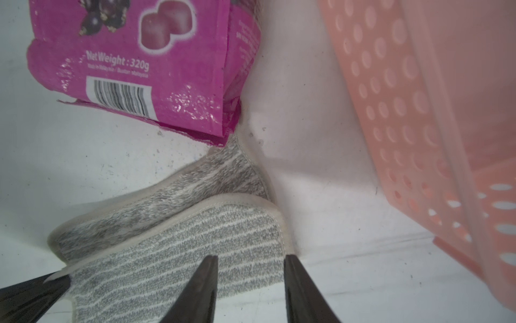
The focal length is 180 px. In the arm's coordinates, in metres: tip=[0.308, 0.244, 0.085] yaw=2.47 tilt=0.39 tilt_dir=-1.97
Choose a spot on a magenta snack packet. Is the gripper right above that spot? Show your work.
Magenta snack packet: pixel (154, 61)
Going straight down, the gripper lands at: (262, 216)
Offset right in the image ≈ -0.061 m
Offset up in the image ≈ 0.105 m
Image right, in the arm's axes = (cos(yaw), sin(yaw)) = (cos(2.47), sin(2.47)) = (-0.783, 0.622)
Image up, in the arm's axes = (-sin(yaw), cos(yaw)) = (-0.622, -0.783)
Move = offset right × image right + offset up × image up = -0.061 × (-0.783, 0.622) + 0.105 × (-0.622, -0.783) = (-0.018, -0.120) m
Target = tip + move = (0.308, 0.244) + (-0.018, -0.120) = (0.290, 0.124) m
Length of the move = √((-0.018)² + (-0.120)²) = 0.121 m
Lined up (within 0.02 m)? 0.121 ≥ 0.02, so no
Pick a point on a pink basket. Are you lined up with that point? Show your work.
Pink basket: pixel (427, 58)
Going straight down, the gripper lands at: (262, 216)
Offset right in the image ≈ 0.064 m
Offset up in the image ≈ 0.089 m
Image right, in the arm's axes = (cos(yaw), sin(yaw)) = (cos(2.47), sin(2.47)) = (-0.783, 0.622)
Image up, in the arm's axes = (-sin(yaw), cos(yaw)) = (-0.622, -0.783)
Move = offset right × image right + offset up × image up = 0.064 × (-0.783, 0.622) + 0.089 × (-0.622, -0.783) = (-0.105, -0.030) m
Target = tip + move = (0.308, 0.244) + (-0.105, -0.030) = (0.203, 0.214) m
Length of the move = √((-0.105)² + (-0.030)²) = 0.109 m
Lined up (within 0.02 m)? 0.109 ≥ 0.02, so no
